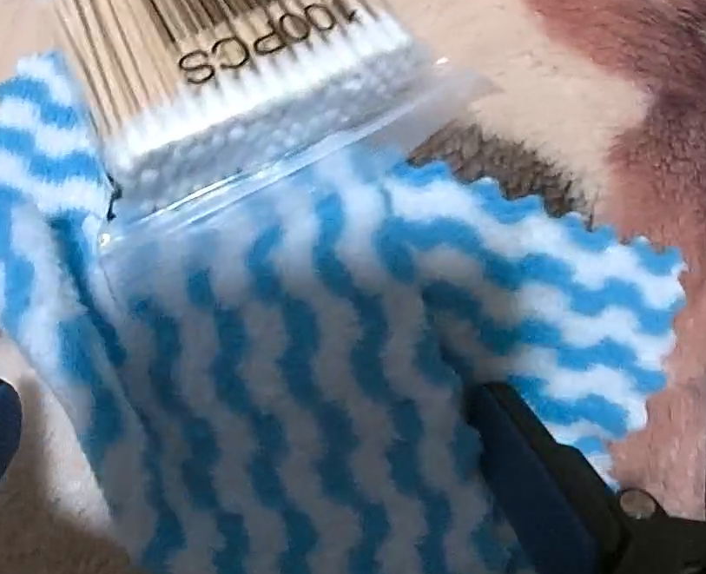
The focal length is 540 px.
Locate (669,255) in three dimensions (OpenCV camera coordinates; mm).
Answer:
(78, -6, 114)

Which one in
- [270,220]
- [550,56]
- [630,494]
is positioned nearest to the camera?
[630,494]

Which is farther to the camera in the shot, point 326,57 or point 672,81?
point 672,81

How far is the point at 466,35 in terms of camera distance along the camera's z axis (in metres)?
0.12

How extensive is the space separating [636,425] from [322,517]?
0.246ft

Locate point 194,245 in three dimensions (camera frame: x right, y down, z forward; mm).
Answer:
(-31, -8, 102)

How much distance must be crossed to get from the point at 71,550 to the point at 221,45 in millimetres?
116

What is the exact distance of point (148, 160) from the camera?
0.09 metres

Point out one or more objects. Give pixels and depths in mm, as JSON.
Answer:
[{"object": "blue-and-white wavy-striped cloth", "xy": [287, 412], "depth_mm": 103}]

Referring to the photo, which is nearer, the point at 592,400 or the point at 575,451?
the point at 575,451

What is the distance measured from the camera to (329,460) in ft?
0.34

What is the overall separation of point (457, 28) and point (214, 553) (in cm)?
13.3

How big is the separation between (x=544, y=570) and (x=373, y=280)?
0.208 feet

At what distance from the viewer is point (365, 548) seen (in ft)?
0.33

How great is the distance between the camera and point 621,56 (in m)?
0.13

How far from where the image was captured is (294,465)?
102 millimetres

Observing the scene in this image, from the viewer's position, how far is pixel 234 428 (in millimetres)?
103

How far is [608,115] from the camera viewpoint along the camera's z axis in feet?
0.41
